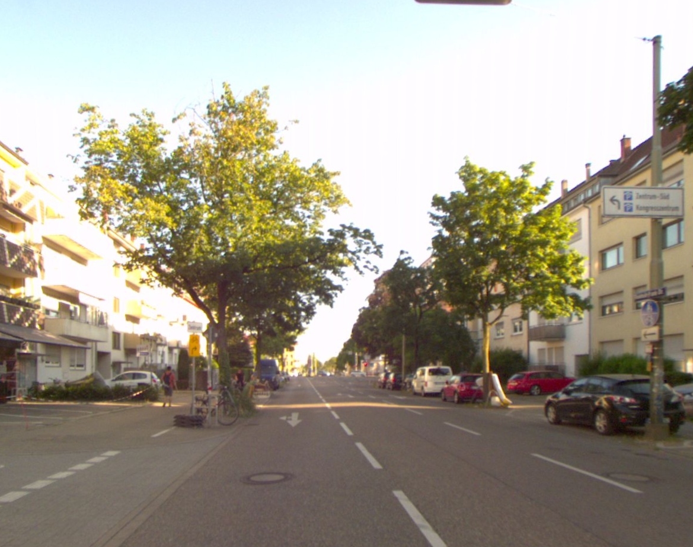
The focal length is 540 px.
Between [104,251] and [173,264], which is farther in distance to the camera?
[104,251]

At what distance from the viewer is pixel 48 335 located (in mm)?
24038

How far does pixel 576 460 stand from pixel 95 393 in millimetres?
22153

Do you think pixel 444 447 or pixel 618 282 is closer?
pixel 444 447

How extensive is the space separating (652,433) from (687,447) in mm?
688

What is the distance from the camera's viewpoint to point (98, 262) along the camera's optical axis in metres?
36.8

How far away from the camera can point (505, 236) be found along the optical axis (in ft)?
71.9

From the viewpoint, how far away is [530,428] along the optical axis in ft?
48.4

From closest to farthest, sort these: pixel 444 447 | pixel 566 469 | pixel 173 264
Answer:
pixel 566 469
pixel 444 447
pixel 173 264

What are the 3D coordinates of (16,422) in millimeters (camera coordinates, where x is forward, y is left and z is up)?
(15018, 10084, -4458)

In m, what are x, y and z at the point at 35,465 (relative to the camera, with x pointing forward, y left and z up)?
(8.61, 5.50, -3.34)

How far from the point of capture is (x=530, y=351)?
44.3 meters

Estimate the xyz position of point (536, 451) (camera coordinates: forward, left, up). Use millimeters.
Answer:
(10296, -3609, -3456)

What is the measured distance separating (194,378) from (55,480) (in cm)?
4138

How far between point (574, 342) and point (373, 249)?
2448 cm

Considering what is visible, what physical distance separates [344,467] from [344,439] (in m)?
3.33

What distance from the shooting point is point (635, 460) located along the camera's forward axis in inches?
389

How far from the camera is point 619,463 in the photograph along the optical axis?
9370 mm

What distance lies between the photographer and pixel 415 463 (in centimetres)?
864

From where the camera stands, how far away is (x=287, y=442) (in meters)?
11.8

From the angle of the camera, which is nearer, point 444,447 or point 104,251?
point 444,447

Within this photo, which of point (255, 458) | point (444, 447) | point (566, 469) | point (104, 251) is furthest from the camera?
point (104, 251)

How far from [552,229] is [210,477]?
65.3ft
